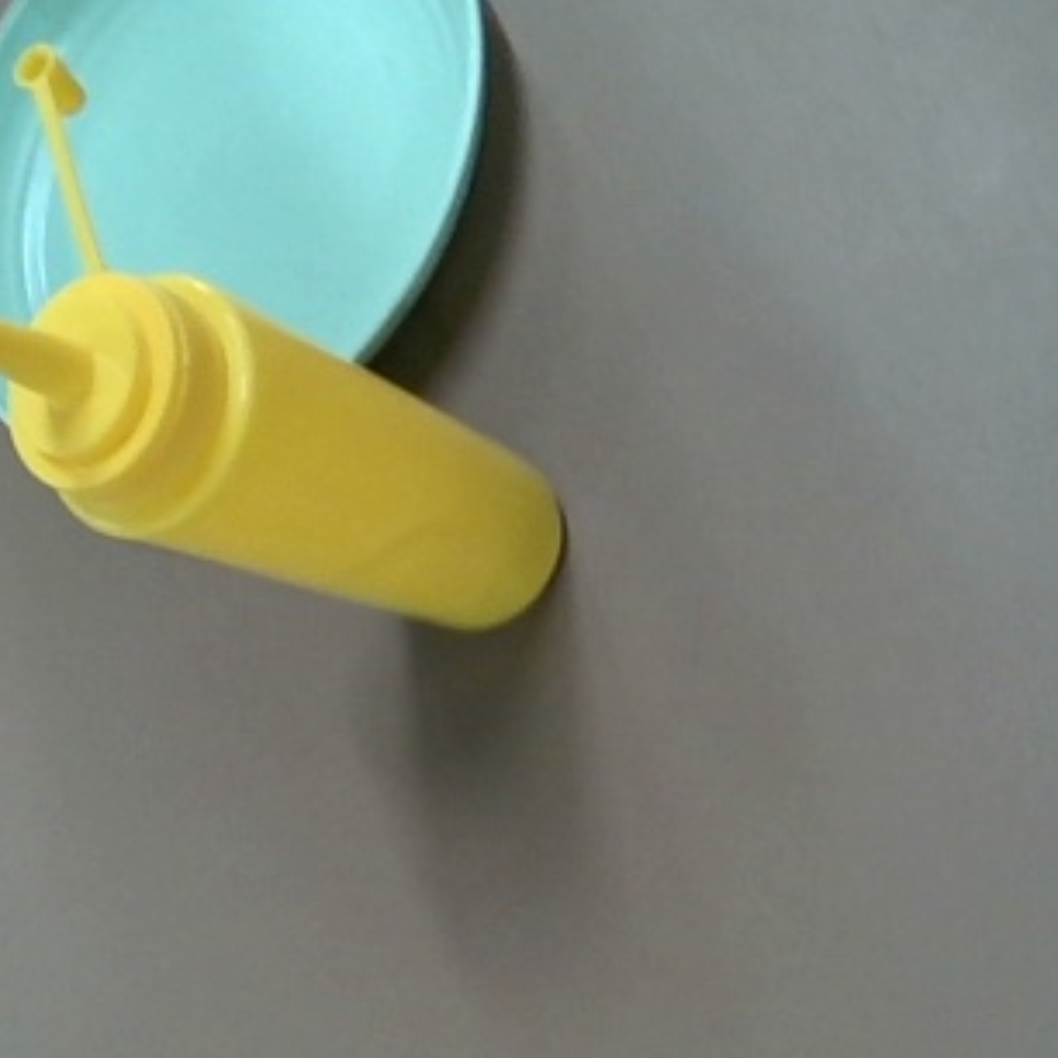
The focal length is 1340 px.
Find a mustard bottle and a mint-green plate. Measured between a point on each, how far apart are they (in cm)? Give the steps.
Mustard bottle: at (198, 433), depth ~ 21.7 cm
Mint-green plate: at (257, 5), depth ~ 41.1 cm
Offset across the image ~ 16.2 cm
Depth offset = 41.1 - 21.7 = 19.4 cm
Distance = sqrt(offset across the image**2 + depth offset**2) = sqrt(16.2**2 + 19.4**2) = 25.3 cm
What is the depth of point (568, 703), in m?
0.330
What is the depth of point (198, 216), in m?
0.410
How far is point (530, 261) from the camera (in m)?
0.354
